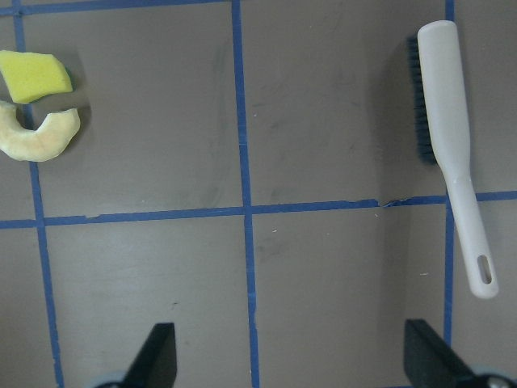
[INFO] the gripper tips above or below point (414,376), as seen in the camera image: above
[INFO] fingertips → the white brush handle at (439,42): 33.4 centimeters
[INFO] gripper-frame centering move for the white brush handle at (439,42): right 16.3 centimeters, then up 18.8 centimeters
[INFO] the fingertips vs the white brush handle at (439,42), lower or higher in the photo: lower
